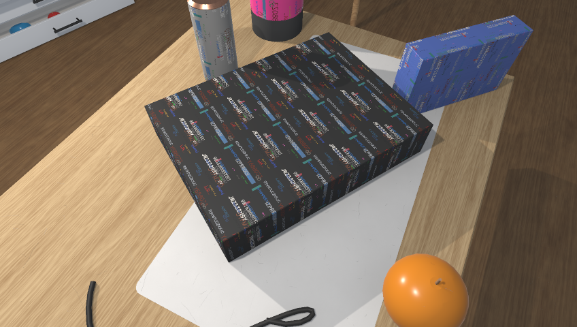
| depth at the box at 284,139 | 43.9 cm |
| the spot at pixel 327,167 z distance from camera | 41.6 cm |
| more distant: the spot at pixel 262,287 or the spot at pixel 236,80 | The spot at pixel 236,80 |
